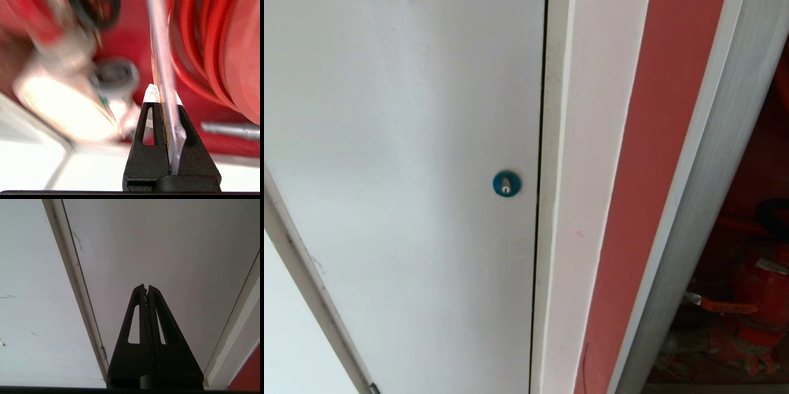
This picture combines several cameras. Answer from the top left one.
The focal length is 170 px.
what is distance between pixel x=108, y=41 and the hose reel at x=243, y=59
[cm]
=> distance from pixel x=108, y=41 to the hose reel at x=243, y=59 is roughly 26.6 cm
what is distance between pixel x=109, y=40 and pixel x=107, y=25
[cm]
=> distance from pixel x=109, y=40 to pixel x=107, y=25 is roughly 14.3 cm
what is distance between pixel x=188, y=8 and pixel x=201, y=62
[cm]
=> distance from pixel x=188, y=8 to pixel x=201, y=62 is roughly 9.0 cm
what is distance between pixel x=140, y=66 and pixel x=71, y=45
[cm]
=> distance from pixel x=140, y=66 to pixel x=71, y=45 is roughly 16.9 cm
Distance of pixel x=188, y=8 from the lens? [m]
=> From where the picture was taken, pixel x=188, y=8 is about 0.218 m away.
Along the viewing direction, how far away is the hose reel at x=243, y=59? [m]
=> From where the picture was taken, the hose reel at x=243, y=59 is about 0.184 m away.
